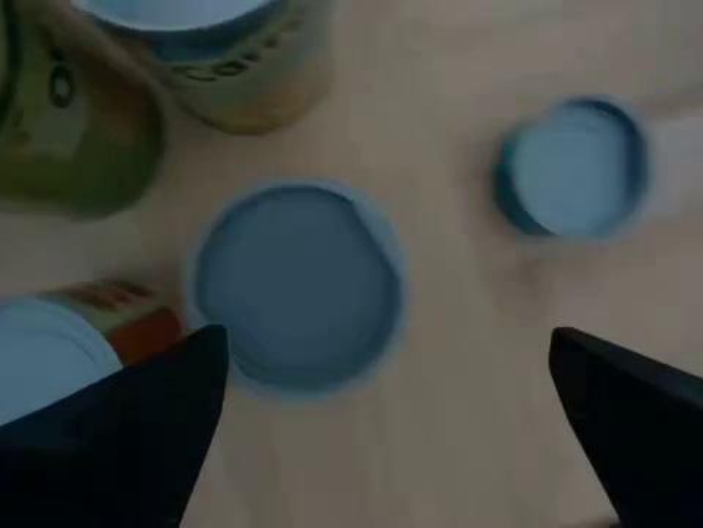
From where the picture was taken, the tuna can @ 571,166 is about 21.4 cm away.
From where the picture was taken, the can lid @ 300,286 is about 14.6 cm away.
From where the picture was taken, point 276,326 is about 14.7 cm away.
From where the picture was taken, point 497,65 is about 23.5 cm away.
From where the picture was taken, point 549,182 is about 21.3 cm away.
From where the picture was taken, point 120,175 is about 16.7 cm away.
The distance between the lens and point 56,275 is 18.9 cm.
